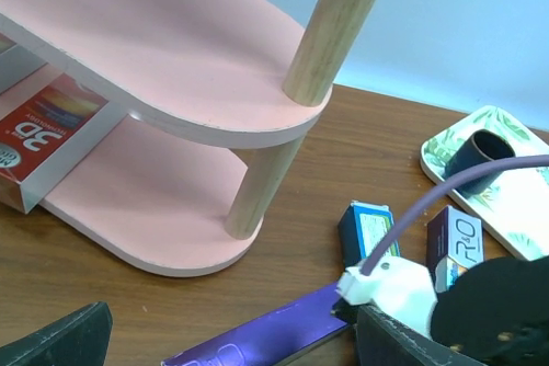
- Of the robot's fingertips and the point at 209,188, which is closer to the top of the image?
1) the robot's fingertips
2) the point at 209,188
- 2)
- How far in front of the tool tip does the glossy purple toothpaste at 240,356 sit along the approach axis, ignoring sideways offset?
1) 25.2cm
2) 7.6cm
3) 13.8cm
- 2)
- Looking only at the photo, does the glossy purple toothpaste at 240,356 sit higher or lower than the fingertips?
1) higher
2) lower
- 2)
